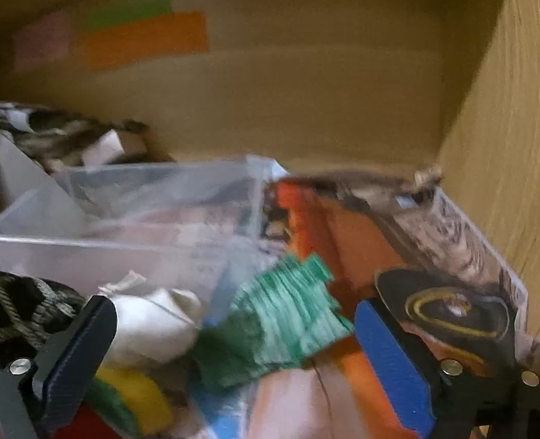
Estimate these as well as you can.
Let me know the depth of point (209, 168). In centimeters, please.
33.6
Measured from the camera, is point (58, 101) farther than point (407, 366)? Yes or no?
Yes
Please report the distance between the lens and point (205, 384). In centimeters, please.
18.2
